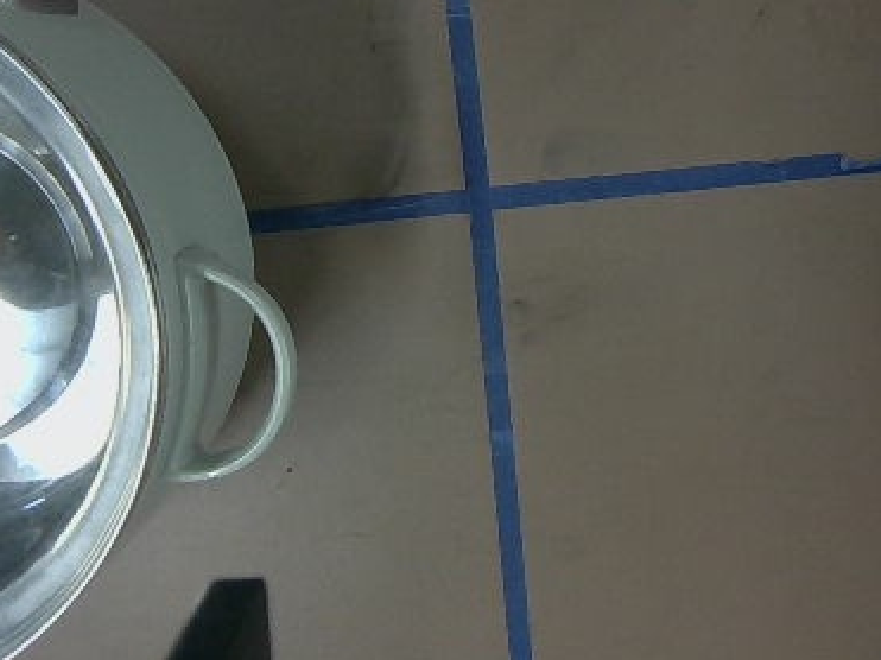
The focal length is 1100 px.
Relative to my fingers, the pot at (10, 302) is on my left.
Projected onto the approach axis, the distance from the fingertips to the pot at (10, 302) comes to 9.5 inches.
